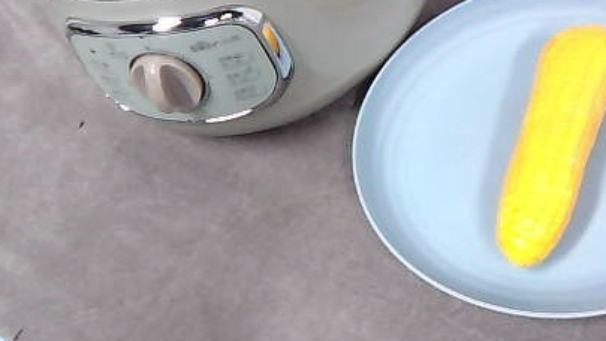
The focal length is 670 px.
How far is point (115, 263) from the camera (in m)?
0.427
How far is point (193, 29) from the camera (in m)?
0.327
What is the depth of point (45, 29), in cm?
54.0
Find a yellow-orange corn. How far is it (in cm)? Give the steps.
Pixel: (578, 78)
Opposite edges: (510, 259), (596, 26)
Span in pixels = √((596 - 510)² + (259 - 26)²) = 248 px
Real span ≈ 13.0 cm
Depth = focal length · real span / span in pixels = 670 · 13.0 / 248 = 35.1 cm
